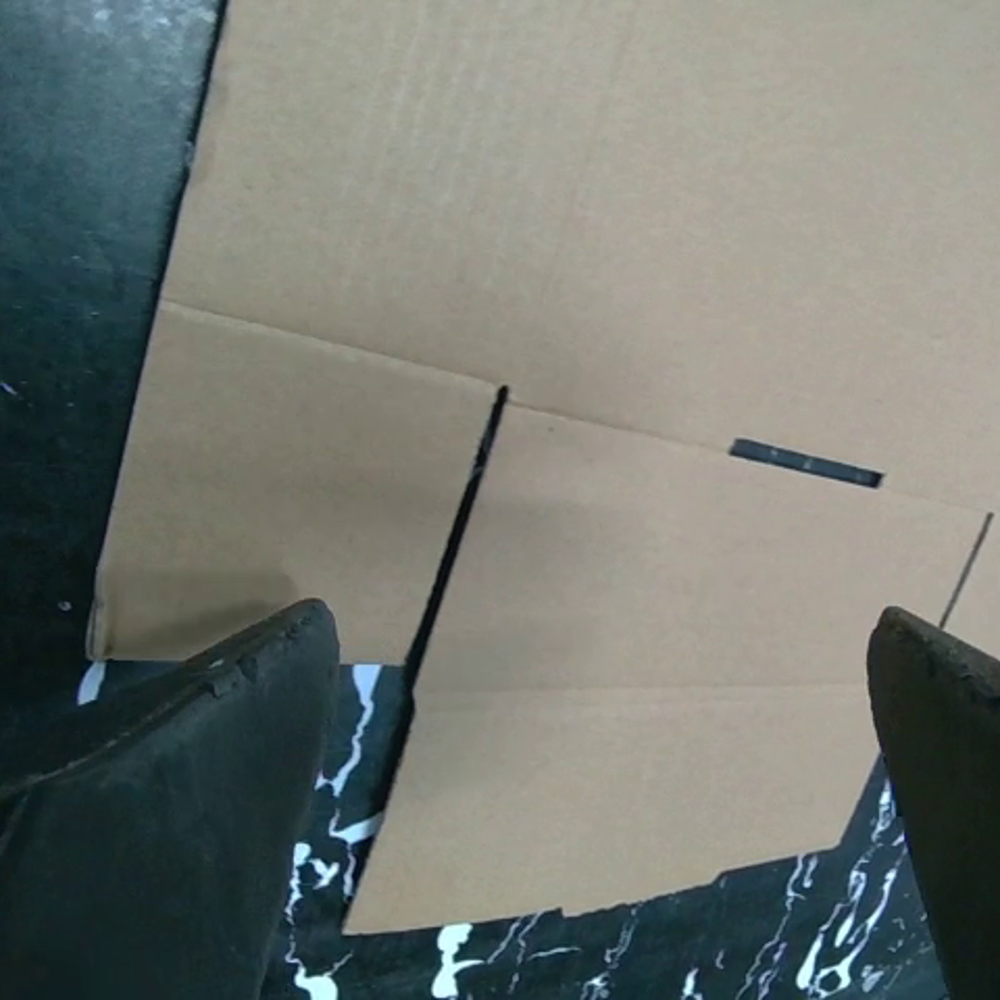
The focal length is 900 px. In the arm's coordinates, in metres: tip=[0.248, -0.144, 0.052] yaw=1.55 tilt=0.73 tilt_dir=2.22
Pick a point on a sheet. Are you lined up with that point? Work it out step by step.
Sheet: at (788, 251)
Going straight down, the gripper lands at: (491, 531)
Error right in the picture ≈ 0.073 m
Error up in the picture ≈ 0.047 m
Picture right, in the arm's axes = (cos(yaw), sin(yaw)) = (cos(1.55), sin(1.55)) = (0.021, 1.000)
Picture up, in the arm's axes = (-sin(yaw), cos(yaw)) = (-1.000, 0.021)
Move = error right * picture right + error up * picture up = 0.073 * (0.021, 1.000) + 0.047 * (-1.000, 0.021) = (-0.045, 0.074) m
Target = tip + move = (0.248, -0.144) + (-0.045, 0.074) = (0.203, -0.070) m
Length of the move = sqrt((-0.045)^2 + 0.074^2) = 0.087 m
Lined up (within 0.02 m)? 0.087 >= 0.02, so no
